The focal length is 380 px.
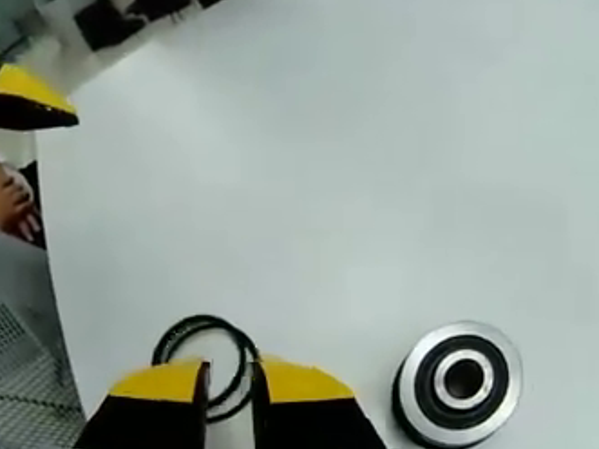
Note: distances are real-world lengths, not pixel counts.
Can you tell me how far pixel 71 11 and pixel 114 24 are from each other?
1.470ft

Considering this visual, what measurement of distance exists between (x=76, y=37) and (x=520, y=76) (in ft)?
12.309

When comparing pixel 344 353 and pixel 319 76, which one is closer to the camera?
pixel 344 353

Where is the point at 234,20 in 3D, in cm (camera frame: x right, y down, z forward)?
(-7.1, -23.9, 40.1)

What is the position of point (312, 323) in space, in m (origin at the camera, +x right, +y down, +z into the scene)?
(0.006, 0.040, 0.154)

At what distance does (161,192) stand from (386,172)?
0.136 m

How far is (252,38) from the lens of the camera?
1.140ft

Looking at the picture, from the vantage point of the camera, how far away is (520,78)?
0.214 m

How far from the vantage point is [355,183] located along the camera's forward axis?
19.5cm

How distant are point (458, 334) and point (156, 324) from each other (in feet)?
0.427

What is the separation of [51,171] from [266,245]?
0.769 ft

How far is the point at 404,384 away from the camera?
113 millimetres

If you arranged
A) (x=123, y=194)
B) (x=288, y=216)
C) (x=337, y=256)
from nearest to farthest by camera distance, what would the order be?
(x=337, y=256), (x=288, y=216), (x=123, y=194)

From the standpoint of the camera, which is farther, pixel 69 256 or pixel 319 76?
pixel 319 76

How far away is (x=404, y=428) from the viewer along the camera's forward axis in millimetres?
116

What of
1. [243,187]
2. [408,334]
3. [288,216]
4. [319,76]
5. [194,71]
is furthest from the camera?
[194,71]

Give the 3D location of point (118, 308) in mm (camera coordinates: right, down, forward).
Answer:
(-90, 46, 178)

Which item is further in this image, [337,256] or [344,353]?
[337,256]

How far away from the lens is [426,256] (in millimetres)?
160

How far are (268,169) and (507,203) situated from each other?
13.2 cm

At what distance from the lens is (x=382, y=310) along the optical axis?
0.491 ft

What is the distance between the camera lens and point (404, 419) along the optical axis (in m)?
0.110

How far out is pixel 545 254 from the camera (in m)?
0.142
